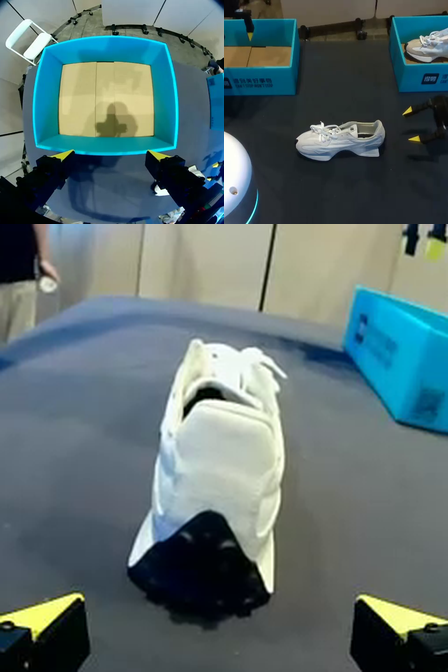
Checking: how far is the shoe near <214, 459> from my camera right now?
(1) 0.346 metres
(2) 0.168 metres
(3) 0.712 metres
(2) 0.168 metres
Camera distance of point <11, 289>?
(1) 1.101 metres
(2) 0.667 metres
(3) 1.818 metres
(1) 1.101 metres
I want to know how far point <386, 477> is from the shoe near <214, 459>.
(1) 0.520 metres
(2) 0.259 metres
(2) 0.259 metres
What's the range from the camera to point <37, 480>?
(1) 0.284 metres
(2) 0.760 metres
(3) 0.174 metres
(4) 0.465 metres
(1) 0.284 metres
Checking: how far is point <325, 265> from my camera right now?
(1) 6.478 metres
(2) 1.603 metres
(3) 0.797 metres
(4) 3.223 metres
(2) 1.603 metres
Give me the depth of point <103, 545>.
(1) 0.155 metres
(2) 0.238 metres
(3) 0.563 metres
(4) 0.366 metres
(2) 0.238 metres
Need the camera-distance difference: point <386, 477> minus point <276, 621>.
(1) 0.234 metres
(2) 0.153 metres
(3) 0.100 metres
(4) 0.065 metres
(2) 0.153 metres
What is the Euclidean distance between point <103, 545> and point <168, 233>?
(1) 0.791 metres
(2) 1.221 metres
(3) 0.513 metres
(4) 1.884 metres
(4) 1.884 metres
